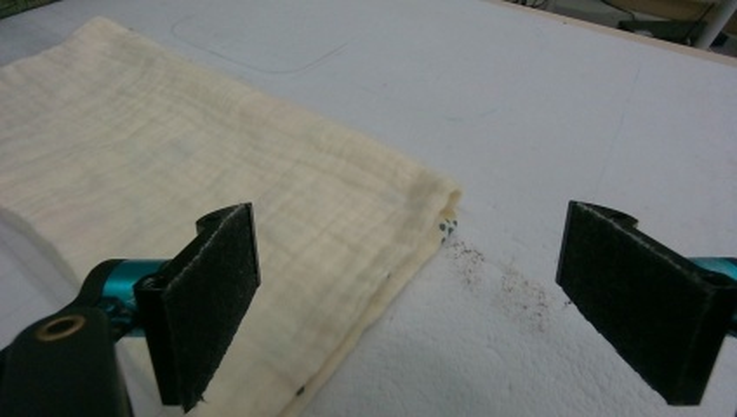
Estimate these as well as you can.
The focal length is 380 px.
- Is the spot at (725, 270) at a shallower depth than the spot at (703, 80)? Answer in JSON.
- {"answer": true}
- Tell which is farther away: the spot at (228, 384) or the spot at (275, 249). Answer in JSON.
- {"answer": "spot at (275, 249)"}
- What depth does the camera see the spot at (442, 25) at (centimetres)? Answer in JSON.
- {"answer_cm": 33.1}
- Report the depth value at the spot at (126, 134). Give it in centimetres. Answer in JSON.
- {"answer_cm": 22.1}
